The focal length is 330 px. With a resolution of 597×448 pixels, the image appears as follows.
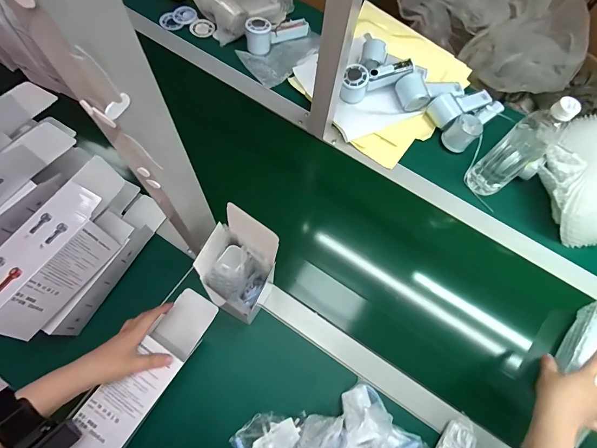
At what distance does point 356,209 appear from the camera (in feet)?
4.16

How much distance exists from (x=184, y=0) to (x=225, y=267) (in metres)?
0.74

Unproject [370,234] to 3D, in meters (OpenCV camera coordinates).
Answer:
(0.280, 0.041, 1.263)

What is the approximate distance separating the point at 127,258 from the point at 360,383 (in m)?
0.42

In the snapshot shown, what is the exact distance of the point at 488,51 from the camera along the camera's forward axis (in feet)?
4.28

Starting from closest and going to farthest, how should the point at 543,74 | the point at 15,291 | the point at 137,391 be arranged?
the point at 15,291 → the point at 137,391 → the point at 543,74

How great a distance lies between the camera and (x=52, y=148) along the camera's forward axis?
1.755ft

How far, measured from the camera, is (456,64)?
729 mm

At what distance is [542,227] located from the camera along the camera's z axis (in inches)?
25.50

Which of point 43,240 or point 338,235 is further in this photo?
point 338,235

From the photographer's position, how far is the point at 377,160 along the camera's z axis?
0.67m

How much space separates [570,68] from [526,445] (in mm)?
1346

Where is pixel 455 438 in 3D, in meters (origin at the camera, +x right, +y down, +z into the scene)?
(0.227, 0.311, 0.474)

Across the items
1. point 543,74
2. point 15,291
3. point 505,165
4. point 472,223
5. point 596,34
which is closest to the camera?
point 15,291

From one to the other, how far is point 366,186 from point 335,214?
161 millimetres

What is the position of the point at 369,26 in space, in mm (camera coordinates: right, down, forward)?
(161, -451, 746)

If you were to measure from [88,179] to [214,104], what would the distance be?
26.1 cm

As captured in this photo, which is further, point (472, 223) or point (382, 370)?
point (472, 223)

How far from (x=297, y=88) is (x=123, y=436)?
685mm

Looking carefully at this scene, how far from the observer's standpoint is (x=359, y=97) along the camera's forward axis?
0.70m

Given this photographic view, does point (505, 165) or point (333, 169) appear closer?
point (505, 165)

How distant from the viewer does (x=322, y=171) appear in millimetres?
1234

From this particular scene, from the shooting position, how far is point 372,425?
44.8cm
